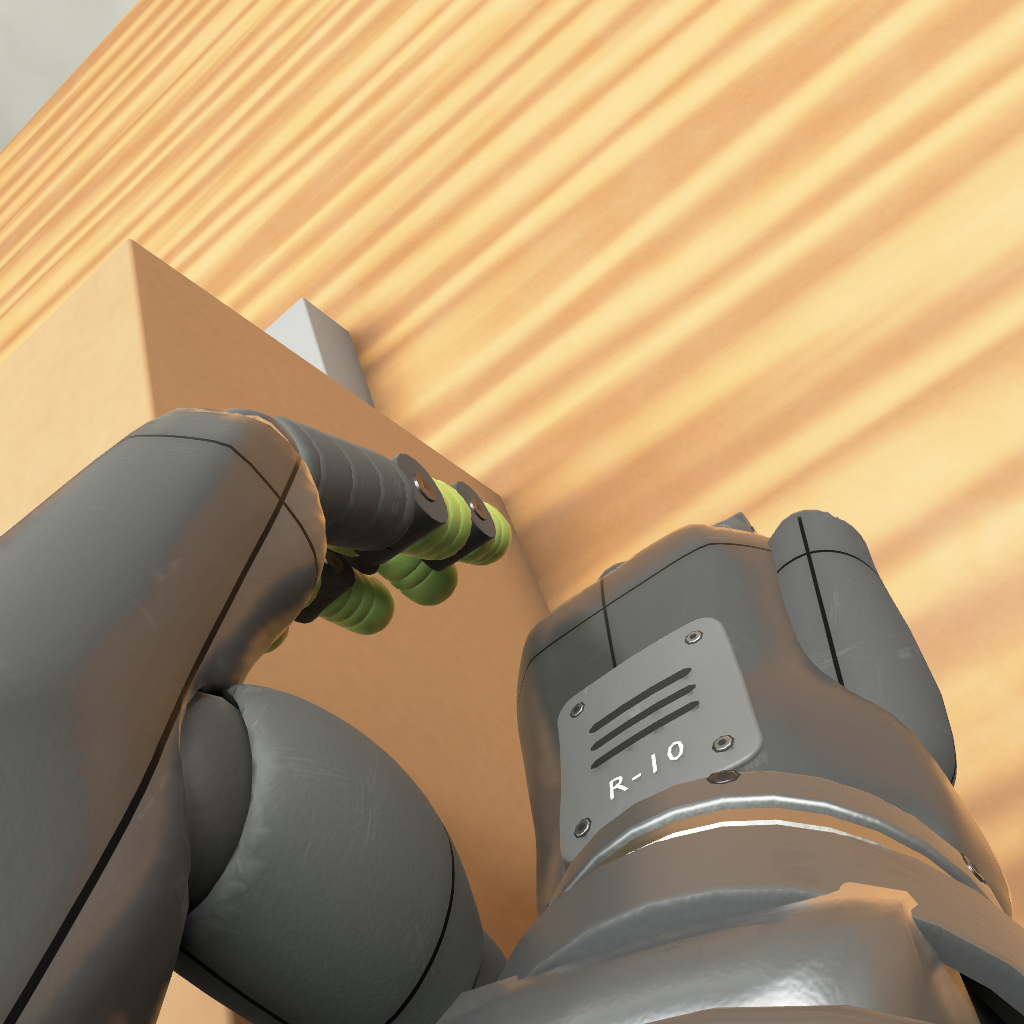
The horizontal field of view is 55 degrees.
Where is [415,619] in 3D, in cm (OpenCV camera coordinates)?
(-3.8, 4.2, 38.6)

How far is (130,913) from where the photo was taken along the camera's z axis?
0.251ft

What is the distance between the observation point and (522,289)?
0.64 metres

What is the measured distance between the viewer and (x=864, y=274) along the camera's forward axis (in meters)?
0.49

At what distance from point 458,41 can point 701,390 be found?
0.45 m

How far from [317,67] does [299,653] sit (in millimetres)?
788

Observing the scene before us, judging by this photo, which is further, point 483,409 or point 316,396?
point 483,409

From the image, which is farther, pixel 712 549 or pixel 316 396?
pixel 316 396

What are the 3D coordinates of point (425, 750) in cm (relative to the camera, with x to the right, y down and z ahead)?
(-2.9, 8.1, 33.2)

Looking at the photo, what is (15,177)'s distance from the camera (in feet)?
4.29

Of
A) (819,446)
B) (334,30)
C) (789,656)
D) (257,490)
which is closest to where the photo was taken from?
(257,490)

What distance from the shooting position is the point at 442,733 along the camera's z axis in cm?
34.9

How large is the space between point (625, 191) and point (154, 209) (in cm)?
60.4

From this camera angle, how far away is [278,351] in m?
0.44

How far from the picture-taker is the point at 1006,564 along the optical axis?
40.2 cm

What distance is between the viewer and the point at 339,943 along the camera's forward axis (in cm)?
9.7

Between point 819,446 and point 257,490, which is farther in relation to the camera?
point 819,446

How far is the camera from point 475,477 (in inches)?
23.45

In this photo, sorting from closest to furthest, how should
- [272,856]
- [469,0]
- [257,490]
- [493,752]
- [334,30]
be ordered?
[272,856], [257,490], [493,752], [469,0], [334,30]

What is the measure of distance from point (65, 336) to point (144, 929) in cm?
35.3

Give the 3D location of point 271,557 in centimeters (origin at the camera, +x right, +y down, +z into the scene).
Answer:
(-2.9, 0.6, 11.8)

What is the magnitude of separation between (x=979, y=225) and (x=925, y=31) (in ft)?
0.46

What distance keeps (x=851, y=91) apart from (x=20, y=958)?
591 mm
